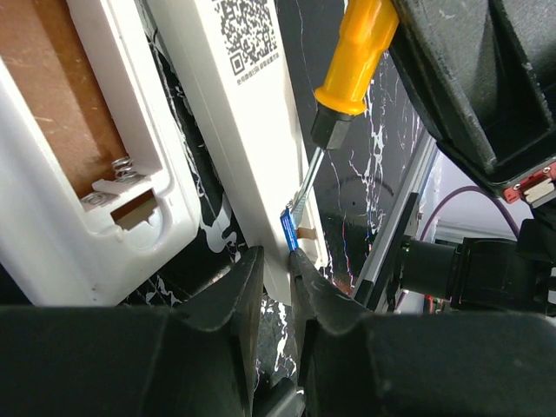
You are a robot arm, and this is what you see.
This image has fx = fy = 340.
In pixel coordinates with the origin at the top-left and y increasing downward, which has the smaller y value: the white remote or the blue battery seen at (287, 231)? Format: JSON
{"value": "the white remote"}
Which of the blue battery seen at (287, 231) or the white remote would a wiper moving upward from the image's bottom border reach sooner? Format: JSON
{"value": "the blue battery"}
